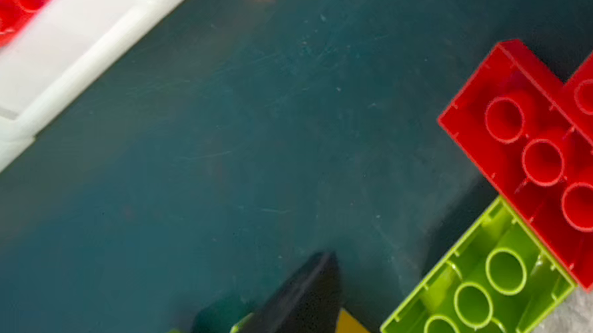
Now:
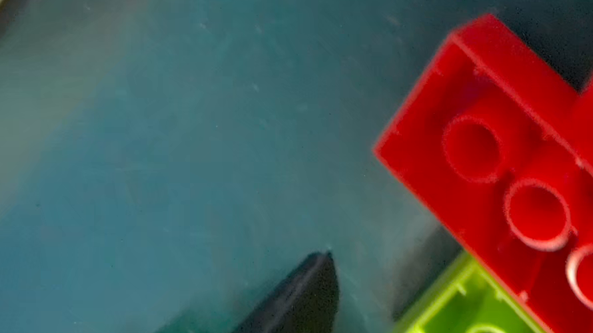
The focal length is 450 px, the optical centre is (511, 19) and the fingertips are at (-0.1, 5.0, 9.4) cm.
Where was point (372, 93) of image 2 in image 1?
[427, 95]
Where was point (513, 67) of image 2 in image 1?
[533, 66]
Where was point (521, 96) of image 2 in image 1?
[535, 81]
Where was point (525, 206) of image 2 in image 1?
[535, 157]
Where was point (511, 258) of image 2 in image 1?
[524, 196]
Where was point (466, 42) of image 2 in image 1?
[506, 48]
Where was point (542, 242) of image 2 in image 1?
[545, 182]
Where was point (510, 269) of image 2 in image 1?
[523, 203]
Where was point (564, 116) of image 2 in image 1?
[560, 96]
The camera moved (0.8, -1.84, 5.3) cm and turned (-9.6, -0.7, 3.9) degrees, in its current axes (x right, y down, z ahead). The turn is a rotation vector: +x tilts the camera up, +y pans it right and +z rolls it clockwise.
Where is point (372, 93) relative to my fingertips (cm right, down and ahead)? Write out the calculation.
Match in image 1: (427, 95)
Lens distortion: small
Without the rotation = (427, 95) rotated by (9.6, 0.7, -3.9) degrees = (437, 24)
Shift in y = 24 - 93 = -69 px
Pixels from centre = 24 - 19 = 5 px
Depth = (focal length * move down - pixels from centre * move ahead) / shift = (450 * (-1.84) - 5 * 5.3) / (-69) = (-828 - 26.5) / (-69) = -854.5 / (-69) = 12.4 cm
Right of the camera = (x - centre x) * depth / focal length = (372 - 511) * 12.4 / 450 = -3.8 cm
Down from the camera = (y - centre y) * depth / focal length = (93 - 19) * 12.4 / 450 = 2.0 cm
Offset = (right, down, depth) - fingertips = (-3.8, 2.0, 12.4) - (-0.1, 5.0, 9.4) = (-3.7, -3.0, 3.0) cm
Between the fingers? no
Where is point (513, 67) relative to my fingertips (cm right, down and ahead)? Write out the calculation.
Match in image 1: (533, 66)
Lens distortion: small
Without the rotation = (533, 66) rotated by (9.6, 0.7, -3.9) degrees = (539, -11)
Shift in y = -11 - 67 = -78 px
Pixels from centre = -11 - 19 = -30 px
Depth = (focal length * move down - pixels from centre * move ahead) / shift = (450 * (-1.84) - (-30) * 5.3) / (-78) = (-828 - (-159)) / (-78) = -669 / (-78) = 8.6 cm
Right of the camera = (x - centre x) * depth / focal length = (513 - 511) * 8.6 / 450 = 0.0 cm
Down from the camera = (y - centre y) * depth / focal length = (67 - 19) * 8.6 / 450 = 0.9 cm
Offset = (right, down, depth) - fingertips = (0.0, 0.9, 8.6) - (-0.1, 5.0, 9.4) = (0.1, -4.1, -0.8) cm
Between the fingers? no
